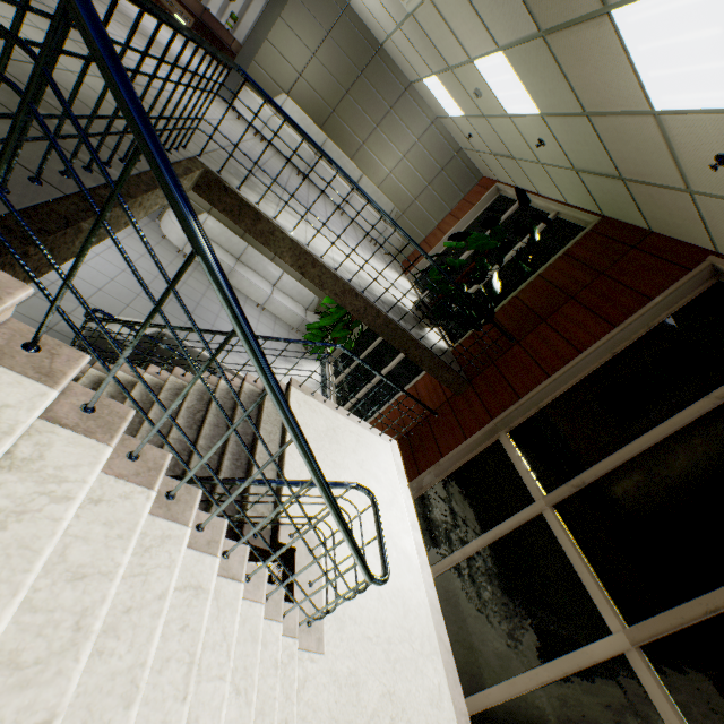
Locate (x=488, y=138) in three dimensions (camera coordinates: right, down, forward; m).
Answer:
(2.57, -4.56, 7.39)

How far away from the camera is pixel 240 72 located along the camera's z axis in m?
3.67

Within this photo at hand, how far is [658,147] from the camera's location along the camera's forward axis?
143 inches

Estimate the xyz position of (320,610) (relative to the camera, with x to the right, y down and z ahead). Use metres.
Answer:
(-0.33, 1.96, 2.85)

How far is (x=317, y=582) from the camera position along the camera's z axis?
348cm

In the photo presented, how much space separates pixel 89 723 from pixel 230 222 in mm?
10427

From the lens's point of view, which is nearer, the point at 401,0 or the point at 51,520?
the point at 51,520

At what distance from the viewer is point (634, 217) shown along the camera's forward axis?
5.14m

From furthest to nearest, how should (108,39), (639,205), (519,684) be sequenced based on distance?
(639,205) → (519,684) → (108,39)

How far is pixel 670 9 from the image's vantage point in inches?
98.5

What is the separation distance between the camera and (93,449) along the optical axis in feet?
4.83

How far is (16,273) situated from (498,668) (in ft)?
17.0

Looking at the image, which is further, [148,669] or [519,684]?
[519,684]

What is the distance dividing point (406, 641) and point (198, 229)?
4315 millimetres

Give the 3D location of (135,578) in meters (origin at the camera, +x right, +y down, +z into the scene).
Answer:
(-0.99, 0.94, 1.58)

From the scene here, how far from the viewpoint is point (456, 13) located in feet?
15.4

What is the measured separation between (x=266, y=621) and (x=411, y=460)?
13.1 ft

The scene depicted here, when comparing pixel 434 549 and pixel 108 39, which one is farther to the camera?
pixel 434 549

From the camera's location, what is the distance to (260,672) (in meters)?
2.31

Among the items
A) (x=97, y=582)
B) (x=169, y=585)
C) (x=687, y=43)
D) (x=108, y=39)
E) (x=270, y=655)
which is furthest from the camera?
(x=687, y=43)

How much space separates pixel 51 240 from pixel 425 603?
4.89m

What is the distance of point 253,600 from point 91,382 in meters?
3.99

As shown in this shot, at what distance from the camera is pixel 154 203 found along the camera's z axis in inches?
115
